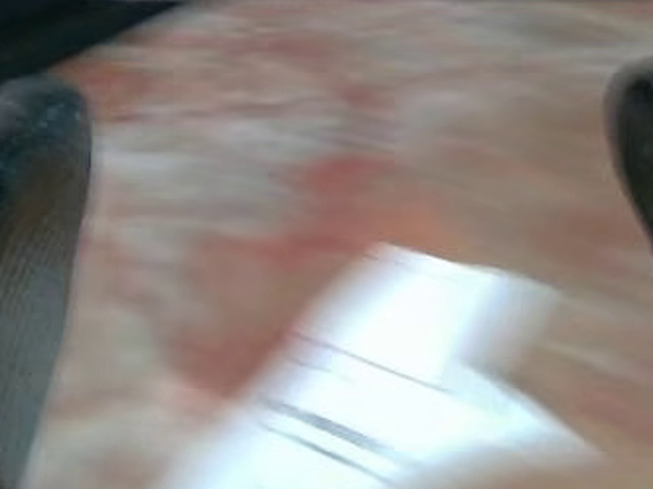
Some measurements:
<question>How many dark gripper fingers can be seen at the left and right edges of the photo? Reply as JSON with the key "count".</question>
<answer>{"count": 2}</answer>
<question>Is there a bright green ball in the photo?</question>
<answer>No, there isn't.</answer>
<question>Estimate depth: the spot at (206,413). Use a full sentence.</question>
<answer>The distance from the camera to the spot at (206,413) is 12.7 inches.</answer>
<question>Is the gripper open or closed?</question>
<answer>Open.</answer>
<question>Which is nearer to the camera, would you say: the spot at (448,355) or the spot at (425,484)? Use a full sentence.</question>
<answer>Checking the spot at (448,355) against the spot at (425,484), the one with less depth is the spot at (425,484).</answer>
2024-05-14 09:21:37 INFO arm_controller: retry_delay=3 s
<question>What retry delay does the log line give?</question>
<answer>3 s</answer>
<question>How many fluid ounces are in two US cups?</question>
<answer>Two US cups hold 16 US fluid ounces.</answer>
